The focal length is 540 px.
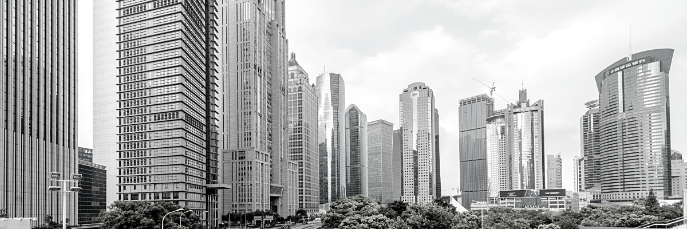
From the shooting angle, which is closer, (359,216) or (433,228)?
(433,228)

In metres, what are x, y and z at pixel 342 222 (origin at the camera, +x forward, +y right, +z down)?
(73.19, -0.19, 14.66)

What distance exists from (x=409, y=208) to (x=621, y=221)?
30.7m

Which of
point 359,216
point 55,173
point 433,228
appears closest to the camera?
point 55,173

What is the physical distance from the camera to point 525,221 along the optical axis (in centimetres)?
6838

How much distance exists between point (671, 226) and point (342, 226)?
127 feet

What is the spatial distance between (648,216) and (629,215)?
3754mm

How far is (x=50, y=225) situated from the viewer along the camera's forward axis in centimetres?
7981

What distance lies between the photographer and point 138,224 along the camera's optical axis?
70.0 m

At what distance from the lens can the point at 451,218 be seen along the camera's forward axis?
64.9 meters

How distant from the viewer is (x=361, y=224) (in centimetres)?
7050

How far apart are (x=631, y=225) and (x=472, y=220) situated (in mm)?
22002

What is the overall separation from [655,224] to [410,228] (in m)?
24.4

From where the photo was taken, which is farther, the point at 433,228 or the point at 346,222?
the point at 346,222

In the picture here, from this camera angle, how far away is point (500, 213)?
79500mm

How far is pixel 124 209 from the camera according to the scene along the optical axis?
233ft

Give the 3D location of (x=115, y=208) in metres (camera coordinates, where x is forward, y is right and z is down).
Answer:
(72.81, -30.84, 12.73)

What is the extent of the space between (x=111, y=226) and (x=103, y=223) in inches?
49.4

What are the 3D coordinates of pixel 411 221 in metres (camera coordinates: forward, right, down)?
(61.19, 7.71, 12.19)

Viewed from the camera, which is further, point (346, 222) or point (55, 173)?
point (346, 222)

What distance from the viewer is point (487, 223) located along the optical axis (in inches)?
2721

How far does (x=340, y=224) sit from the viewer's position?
73.3m

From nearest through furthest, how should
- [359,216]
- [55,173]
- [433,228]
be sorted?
1. [55,173]
2. [433,228]
3. [359,216]
